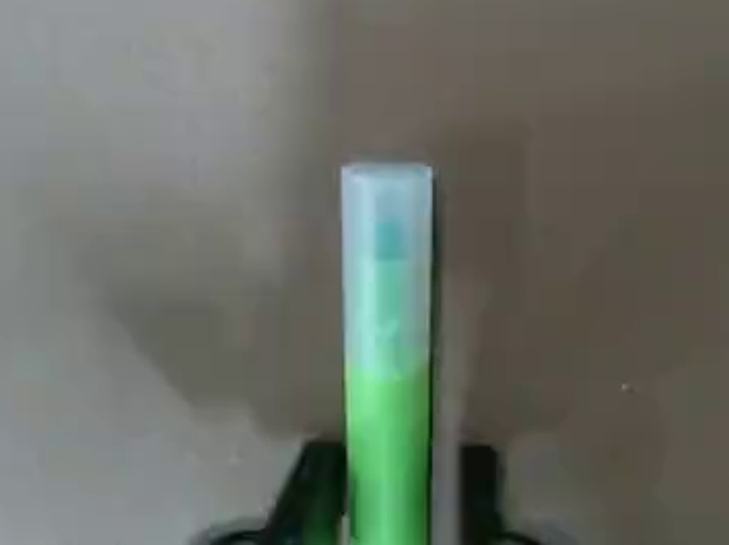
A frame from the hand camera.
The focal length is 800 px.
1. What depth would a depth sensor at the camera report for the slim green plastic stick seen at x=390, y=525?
~5.6 in
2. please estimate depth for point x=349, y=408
~5.5 in
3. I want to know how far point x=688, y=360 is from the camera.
~5.7 in
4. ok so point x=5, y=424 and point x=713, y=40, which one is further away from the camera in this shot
point x=5, y=424
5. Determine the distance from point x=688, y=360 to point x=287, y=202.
~3.1 in
